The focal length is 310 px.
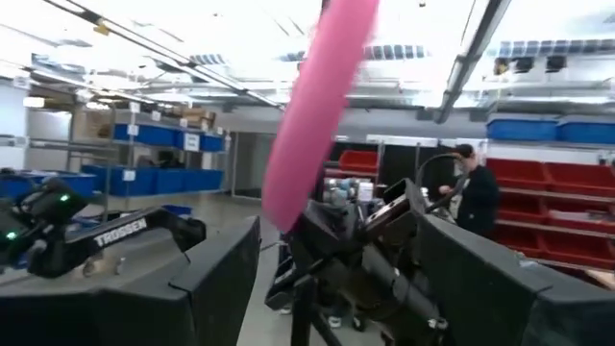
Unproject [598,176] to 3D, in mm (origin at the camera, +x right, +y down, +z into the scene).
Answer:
(2694, 22, 2845)

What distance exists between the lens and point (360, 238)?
10.01 inches

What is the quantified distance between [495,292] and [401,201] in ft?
0.580

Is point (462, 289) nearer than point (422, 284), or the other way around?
point (462, 289)

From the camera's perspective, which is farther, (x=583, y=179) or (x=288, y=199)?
(x=583, y=179)

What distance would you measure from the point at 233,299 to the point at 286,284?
0.222m

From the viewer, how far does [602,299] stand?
51mm

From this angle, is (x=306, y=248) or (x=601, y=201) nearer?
(x=306, y=248)

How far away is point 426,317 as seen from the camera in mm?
273

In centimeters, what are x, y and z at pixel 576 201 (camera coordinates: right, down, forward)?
(251.9, 25.7, 287.8)

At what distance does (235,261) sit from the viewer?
79 mm

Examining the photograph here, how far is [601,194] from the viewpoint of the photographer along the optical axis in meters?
2.770

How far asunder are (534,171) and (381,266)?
3580 millimetres

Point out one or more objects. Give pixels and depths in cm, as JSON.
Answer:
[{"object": "person", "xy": [477, 192], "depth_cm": 261.8}]

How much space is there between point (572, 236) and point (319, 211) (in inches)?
141.57

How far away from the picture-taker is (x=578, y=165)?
2.960 metres

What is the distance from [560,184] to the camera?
294.2 centimetres

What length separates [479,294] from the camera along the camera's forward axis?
7.3cm
